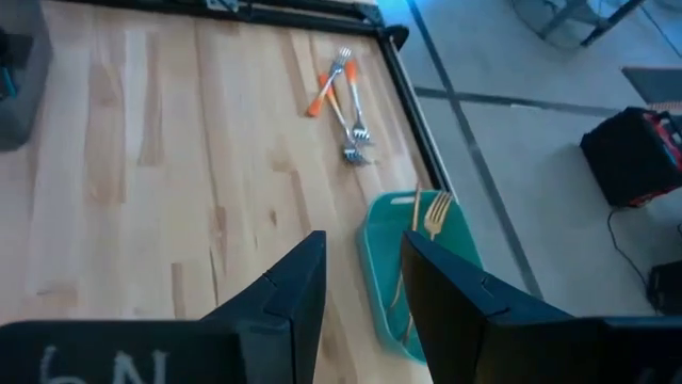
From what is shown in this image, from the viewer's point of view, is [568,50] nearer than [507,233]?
No

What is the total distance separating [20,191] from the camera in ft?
1.24

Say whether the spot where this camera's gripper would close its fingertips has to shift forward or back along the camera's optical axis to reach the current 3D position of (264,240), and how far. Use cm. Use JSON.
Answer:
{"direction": "forward", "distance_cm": 33.9}

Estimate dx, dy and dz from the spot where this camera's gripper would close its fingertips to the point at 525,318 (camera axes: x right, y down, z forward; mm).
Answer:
(22, 4, -49)

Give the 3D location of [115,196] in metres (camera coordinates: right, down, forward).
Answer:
(-0.264, 0.007, 0.408)

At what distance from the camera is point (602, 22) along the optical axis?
9.408 feet

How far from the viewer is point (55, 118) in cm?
42.4

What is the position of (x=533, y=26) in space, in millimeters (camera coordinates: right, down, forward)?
(1630, -1384, 2896)

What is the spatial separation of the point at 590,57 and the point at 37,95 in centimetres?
382.2

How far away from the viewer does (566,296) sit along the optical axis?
173.8cm

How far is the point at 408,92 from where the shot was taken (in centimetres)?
65.9

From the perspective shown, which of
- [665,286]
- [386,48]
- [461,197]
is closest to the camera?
[386,48]

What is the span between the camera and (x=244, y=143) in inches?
19.73

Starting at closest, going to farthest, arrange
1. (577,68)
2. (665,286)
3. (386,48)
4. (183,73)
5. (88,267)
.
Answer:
(88,267) < (183,73) < (386,48) < (665,286) < (577,68)

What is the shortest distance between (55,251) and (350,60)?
533 millimetres

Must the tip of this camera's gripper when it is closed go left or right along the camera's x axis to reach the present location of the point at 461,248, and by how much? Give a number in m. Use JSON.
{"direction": "right", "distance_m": 0.157}

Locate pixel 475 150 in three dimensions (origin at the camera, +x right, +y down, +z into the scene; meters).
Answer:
(0.770, -0.227, 1.961)

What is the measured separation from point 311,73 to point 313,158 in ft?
0.58

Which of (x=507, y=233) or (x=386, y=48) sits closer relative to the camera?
(x=386, y=48)

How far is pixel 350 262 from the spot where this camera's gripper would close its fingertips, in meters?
0.38

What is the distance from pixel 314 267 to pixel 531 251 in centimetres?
199.1

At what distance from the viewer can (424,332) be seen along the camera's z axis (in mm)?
89

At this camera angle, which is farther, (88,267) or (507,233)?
(507,233)

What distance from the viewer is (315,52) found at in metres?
0.64

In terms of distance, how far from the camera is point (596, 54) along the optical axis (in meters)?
3.08

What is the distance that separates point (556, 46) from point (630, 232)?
165.9 centimetres

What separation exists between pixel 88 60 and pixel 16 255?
0.902ft
